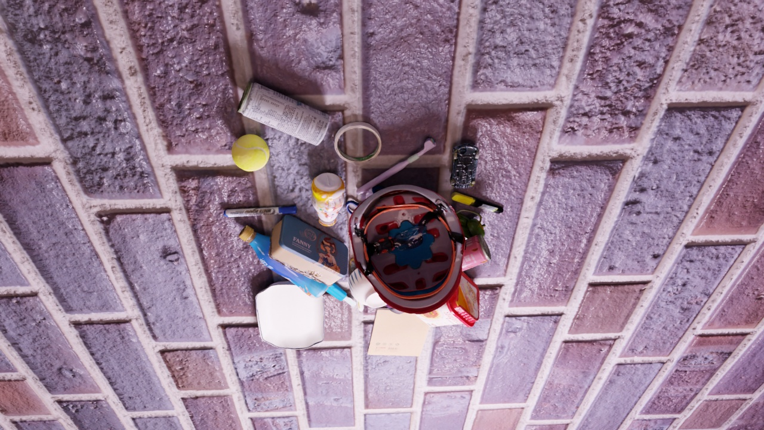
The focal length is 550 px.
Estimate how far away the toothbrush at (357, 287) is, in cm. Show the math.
Opposite edges: (355, 268), (362, 311)
Physical size across the line of sight ≈ 10.3 cm
Size in the image = √((362 - 355)² + (311 - 268)²) = 44 px
Depth = focal length × physical size / size in the image = 550 × 10.3 / 44 = 128.8 cm
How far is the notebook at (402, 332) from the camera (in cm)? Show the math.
Opposite edges: (371, 332), (428, 331)
Physical size across the line of sight ≈ 14.9 cm
Size in the image = √((428 - 371)² + (332 - 331)²) = 57 px
Depth = focal length × physical size / size in the image = 550 × 14.9 / 57 = 143.8 cm
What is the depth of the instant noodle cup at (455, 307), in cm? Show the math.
Opposite edges: (430, 326), (476, 284)
Physical size across the line of sight ≈ 14.3 cm
Size in the image = √((476 - 430)² + (326 - 284)²) = 62 px
Depth = focal length × physical size / size in the image = 550 × 14.3 / 62 = 126.9 cm
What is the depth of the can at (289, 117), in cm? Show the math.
Opposite edges: (242, 96), (327, 132)
Physical size across the line of sight ≈ 15.5 cm
Size in the image = √((327 - 242)² + (132 - 96)²) = 92 px
Depth = focal length × physical size / size in the image = 550 × 15.5 / 92 = 92.7 cm
